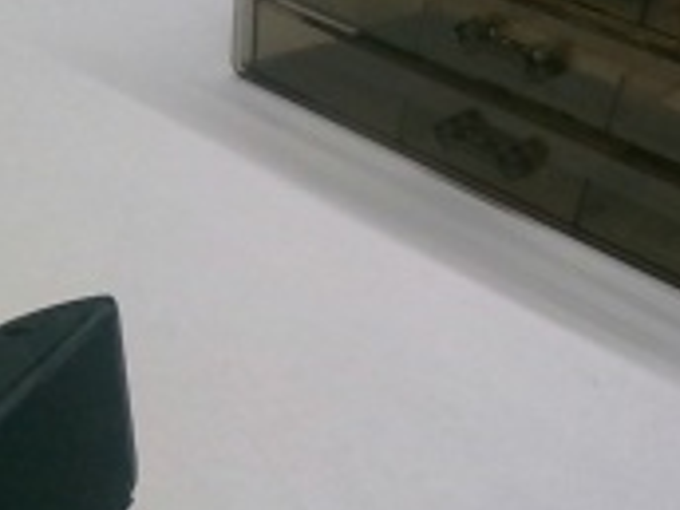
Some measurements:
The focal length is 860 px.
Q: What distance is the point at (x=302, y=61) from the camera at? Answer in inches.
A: The point at (x=302, y=61) sits 12.7 in from the camera.
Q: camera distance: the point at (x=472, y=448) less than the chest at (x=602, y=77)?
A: yes
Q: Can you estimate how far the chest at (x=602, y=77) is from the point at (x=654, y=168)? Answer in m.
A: Between the point at (x=654, y=168) and the chest at (x=602, y=77), the distance is 0.031 m.
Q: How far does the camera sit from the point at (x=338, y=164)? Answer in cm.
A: The distance between the lens and the point at (x=338, y=164) is 30.0 cm.
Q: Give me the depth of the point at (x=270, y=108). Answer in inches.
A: The point at (x=270, y=108) is at a depth of 12.9 in.
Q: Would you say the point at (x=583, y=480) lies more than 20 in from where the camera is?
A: no
